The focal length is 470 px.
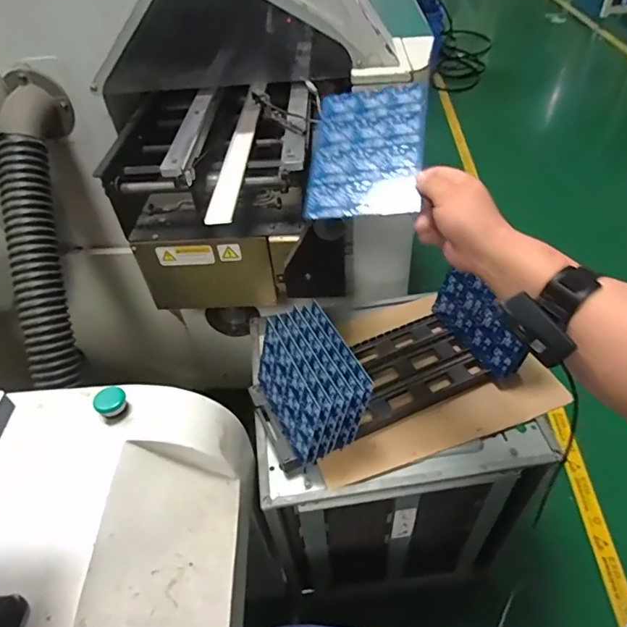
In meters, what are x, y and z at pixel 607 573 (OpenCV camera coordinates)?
(0.693, 0.613, 1.097)

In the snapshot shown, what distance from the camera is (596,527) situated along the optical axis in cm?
115.9

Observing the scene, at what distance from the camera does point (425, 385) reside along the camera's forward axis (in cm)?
79.4

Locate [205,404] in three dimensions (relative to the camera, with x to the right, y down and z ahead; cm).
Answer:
(-14.2, 12.0, 61.9)

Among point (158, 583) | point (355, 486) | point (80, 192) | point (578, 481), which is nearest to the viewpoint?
point (158, 583)

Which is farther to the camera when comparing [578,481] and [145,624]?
[578,481]

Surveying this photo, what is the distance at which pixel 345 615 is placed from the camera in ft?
3.381

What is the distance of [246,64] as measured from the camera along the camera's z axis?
1050 millimetres

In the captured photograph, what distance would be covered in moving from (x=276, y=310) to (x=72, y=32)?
25.57 inches

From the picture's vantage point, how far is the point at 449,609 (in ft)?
3.339

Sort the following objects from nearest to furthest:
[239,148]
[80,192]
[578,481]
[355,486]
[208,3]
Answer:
[355,486] → [239,148] → [80,192] → [578,481] → [208,3]

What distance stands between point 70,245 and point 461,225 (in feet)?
3.014

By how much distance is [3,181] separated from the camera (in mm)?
786

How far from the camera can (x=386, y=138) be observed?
594mm

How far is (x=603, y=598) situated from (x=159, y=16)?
2.008 m

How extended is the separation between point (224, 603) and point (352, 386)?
11.84 inches

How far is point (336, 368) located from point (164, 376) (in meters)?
0.832

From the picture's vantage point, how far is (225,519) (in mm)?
578

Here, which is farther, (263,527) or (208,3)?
(208,3)

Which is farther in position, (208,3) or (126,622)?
(208,3)

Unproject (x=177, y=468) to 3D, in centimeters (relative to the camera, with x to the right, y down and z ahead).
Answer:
(-16.7, 19.1, 57.4)

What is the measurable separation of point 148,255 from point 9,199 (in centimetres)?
23.4

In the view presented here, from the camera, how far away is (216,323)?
48.30 inches
